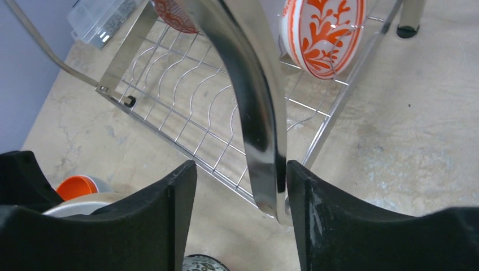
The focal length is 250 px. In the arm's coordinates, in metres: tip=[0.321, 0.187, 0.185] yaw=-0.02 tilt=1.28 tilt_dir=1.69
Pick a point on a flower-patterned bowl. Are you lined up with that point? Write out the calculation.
Flower-patterned bowl: pixel (321, 22)
Going straight down, the gripper lands at: (303, 196)
Error right in the picture ≈ 0.054 m
Error up in the picture ≈ 0.148 m
Picture right, in the arm's axes = (cos(yaw), sin(yaw)) = (cos(-0.02), sin(-0.02)) = (1.000, -0.020)
Picture up, in the arm's axes = (-sin(yaw), cos(yaw)) = (0.020, 1.000)
Move = error right · picture right + error up · picture up = 0.054 · (1.000, -0.020) + 0.148 · (0.020, 1.000) = (0.057, 0.147) m
New position = tip + move = (0.321, 0.187) + (0.057, 0.147) = (0.378, 0.334) m
Length of the move = √(0.057² + 0.147²) = 0.158 m
Lined up (within 0.02 m)? 0.158 ≥ 0.02, so no
